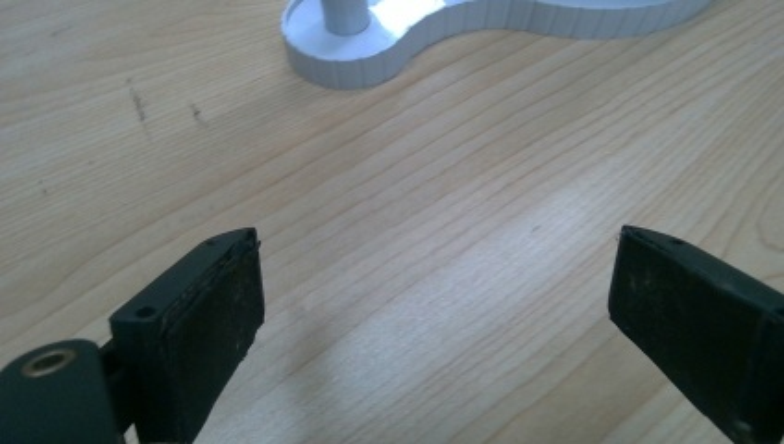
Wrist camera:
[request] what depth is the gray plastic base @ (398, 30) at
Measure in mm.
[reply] 170 mm
